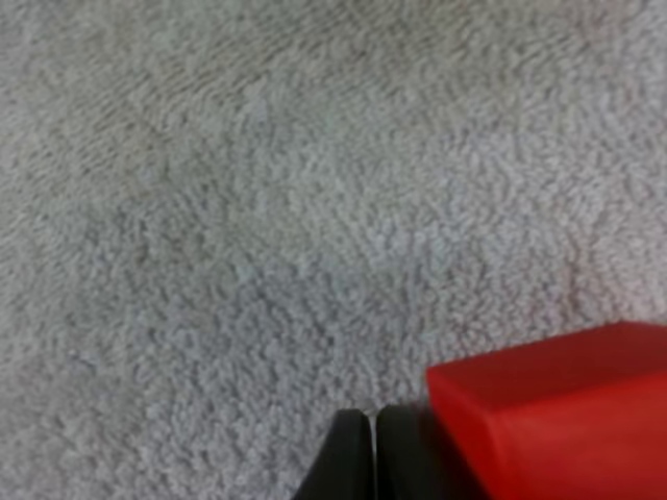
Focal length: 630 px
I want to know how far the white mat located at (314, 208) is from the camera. 0.115 metres.
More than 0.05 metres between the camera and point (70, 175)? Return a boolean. True
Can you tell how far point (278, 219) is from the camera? 0.117 metres.
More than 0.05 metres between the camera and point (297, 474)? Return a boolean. True
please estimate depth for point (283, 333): 0.118 metres.
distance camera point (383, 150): 0.112 metres.
